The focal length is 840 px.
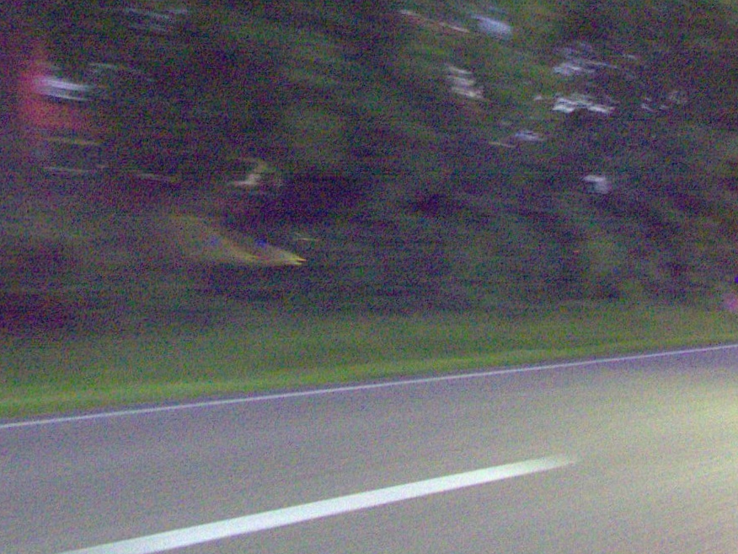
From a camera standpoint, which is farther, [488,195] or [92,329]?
[488,195]

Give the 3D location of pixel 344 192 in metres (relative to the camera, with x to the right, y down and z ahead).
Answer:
(-0.48, -1.78, 18.52)

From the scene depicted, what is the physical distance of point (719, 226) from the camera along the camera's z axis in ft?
68.1

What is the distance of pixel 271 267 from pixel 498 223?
195 inches

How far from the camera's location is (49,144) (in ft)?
45.6

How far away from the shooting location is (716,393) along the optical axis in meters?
8.51

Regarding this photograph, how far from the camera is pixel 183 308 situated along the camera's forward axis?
1335 centimetres

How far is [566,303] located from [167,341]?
8.14 m

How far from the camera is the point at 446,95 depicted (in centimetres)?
1532

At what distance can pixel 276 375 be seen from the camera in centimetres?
1050

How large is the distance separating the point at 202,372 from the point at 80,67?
7033mm

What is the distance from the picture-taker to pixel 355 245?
608 inches

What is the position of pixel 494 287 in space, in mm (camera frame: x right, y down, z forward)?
(2485, 188, 16238)

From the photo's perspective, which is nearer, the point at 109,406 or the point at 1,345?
the point at 109,406

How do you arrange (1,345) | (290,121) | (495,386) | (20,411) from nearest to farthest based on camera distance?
(20,411) → (495,386) → (1,345) → (290,121)

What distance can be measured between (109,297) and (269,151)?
328 cm

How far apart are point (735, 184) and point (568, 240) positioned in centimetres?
580

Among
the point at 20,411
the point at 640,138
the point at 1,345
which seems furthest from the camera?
the point at 640,138

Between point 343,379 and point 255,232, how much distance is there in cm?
495

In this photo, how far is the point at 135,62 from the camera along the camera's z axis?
530 inches

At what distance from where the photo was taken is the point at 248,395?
8842 mm

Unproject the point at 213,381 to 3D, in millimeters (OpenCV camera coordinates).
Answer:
(-1800, 1187, 10378)

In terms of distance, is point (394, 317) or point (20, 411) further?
point (394, 317)
